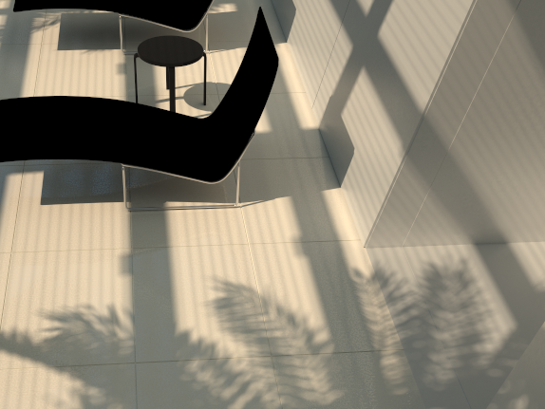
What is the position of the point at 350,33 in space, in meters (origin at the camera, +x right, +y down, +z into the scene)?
(0.61, -1.33, 6.91)

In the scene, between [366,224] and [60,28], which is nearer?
[366,224]

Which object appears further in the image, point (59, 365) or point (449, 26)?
point (449, 26)

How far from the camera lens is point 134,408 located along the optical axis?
4.51 metres

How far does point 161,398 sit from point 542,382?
2.06 meters

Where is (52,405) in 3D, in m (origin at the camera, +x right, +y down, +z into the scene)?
(-1.23, 1.12, 4.48)

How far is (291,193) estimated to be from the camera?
644cm

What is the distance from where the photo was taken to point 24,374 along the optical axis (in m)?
4.66

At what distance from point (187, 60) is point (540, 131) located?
2932 mm

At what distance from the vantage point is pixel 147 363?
4806 millimetres

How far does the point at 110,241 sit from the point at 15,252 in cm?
65

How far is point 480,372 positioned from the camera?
4.95 meters

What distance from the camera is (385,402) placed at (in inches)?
184

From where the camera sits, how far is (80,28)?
8731mm

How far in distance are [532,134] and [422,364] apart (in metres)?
1.71

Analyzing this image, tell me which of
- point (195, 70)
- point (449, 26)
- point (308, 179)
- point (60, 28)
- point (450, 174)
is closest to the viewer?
point (449, 26)

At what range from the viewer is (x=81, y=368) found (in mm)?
4736

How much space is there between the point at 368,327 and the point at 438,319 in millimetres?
468

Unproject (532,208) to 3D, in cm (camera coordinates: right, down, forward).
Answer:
(180, 4, 593)

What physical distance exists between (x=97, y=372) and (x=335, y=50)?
3.68 meters

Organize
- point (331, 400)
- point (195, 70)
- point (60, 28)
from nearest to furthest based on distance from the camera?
point (331, 400) < point (195, 70) < point (60, 28)

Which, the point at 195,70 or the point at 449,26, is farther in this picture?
the point at 195,70

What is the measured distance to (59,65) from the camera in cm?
802
